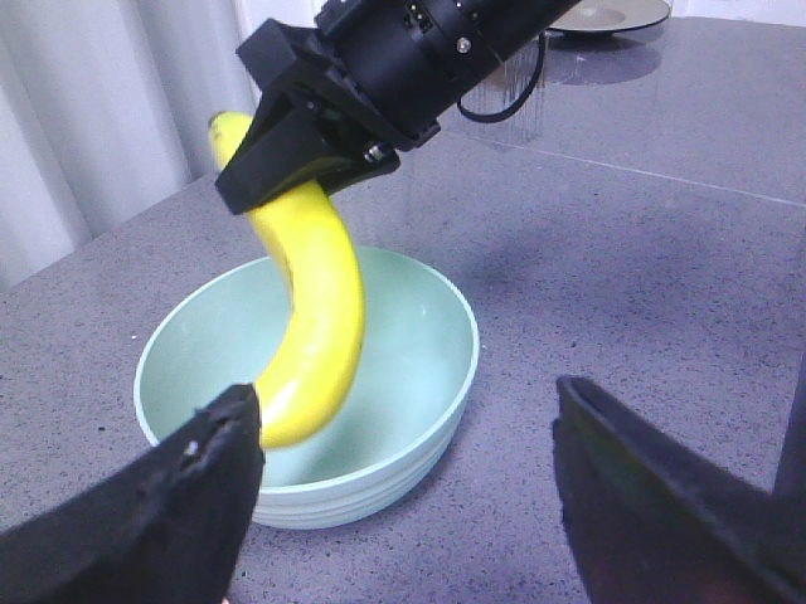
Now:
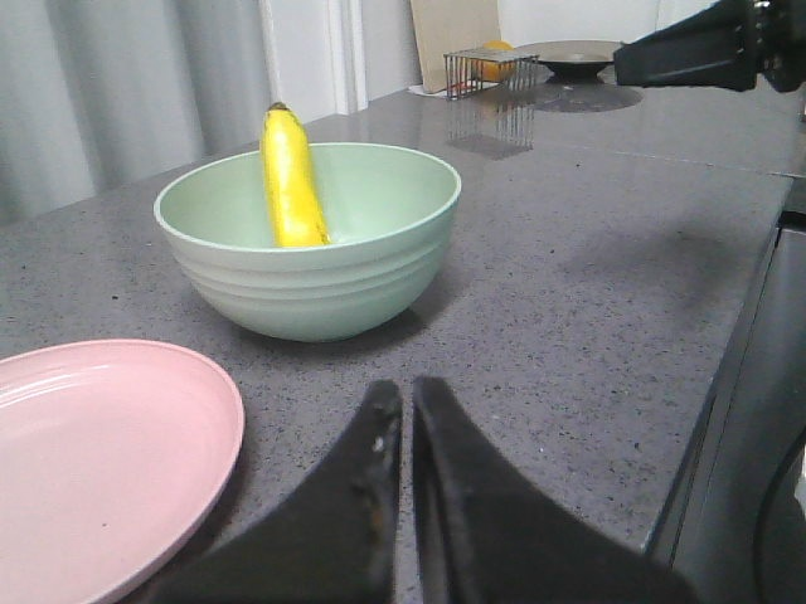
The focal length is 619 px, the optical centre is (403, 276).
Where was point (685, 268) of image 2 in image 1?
[720, 374]
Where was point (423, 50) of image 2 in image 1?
hidden
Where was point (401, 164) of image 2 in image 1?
[407, 273]
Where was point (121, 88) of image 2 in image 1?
[86, 123]
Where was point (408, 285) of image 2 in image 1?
[422, 472]
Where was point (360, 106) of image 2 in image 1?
hidden
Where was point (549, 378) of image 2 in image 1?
hidden
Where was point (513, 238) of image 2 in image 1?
[530, 321]
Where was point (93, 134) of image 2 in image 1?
[61, 178]
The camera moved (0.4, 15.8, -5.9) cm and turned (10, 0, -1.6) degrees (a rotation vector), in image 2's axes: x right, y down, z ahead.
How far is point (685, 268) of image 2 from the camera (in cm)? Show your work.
Match in image 1: (720, 374)
Lens distortion: small
Corrected for the turn = (720, 374) rotated by (-10, 0, 1.6) degrees = (730, 499)
Disparity in y = 499 - 268 = 231 px
Pixels from centre = 499 - 276 = 223 px
Depth = (focal length * move down - pixels from centre * move ahead) / disparity = (619 * 15.8 - 223 * (-5.9)) / 231 = (9780.2 - (-1315.7)) / 231 = 11095.9 / 231 = 48.0 cm
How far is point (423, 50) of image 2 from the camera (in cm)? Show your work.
Match in image 1: hidden, so can't triangulate
Depth: about 100.7 cm
